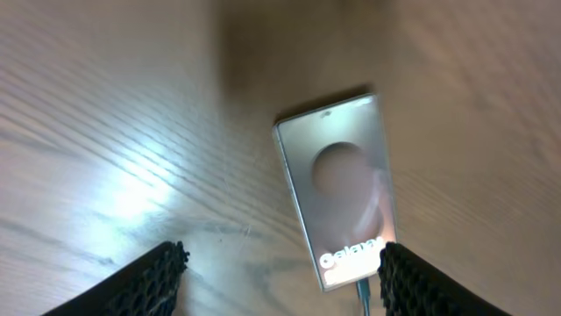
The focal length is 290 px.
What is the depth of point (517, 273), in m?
0.316
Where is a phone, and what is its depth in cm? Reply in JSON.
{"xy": [330, 139], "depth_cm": 20.8}
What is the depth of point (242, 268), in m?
0.235
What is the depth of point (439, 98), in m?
0.228
